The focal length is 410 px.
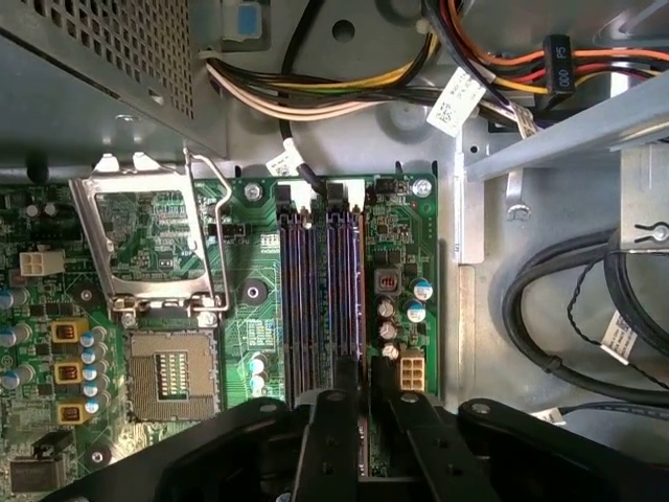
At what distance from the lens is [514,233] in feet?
0.63

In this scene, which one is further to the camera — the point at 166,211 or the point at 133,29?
the point at 166,211

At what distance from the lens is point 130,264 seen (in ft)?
0.59

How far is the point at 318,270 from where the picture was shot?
0.538 feet

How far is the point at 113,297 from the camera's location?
0.17 meters

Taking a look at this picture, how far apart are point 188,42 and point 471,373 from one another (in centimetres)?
18.3

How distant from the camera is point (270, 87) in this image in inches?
6.56

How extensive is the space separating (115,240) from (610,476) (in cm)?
18.1

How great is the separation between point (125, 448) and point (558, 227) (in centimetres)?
22.1

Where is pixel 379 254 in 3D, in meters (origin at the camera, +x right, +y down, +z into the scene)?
(0.019, -0.001, 0.177)

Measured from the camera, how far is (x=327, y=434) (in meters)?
0.09

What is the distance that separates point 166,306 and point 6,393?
0.09 metres

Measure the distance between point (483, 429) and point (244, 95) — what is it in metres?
0.14

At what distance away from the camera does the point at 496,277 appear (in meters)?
0.19

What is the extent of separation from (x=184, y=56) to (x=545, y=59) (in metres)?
0.13

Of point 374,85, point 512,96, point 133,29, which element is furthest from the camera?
point 374,85

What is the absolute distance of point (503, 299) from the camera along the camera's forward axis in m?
0.19

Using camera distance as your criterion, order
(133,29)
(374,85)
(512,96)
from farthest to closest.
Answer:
(374,85)
(512,96)
(133,29)

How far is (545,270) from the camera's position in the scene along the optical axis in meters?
0.18

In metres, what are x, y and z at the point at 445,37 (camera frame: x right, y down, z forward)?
(0.034, -0.068, 0.127)

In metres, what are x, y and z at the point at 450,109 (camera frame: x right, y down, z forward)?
(0.042, -0.053, 0.149)

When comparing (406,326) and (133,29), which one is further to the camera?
(406,326)

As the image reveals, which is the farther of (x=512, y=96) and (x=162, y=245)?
(x=162, y=245)
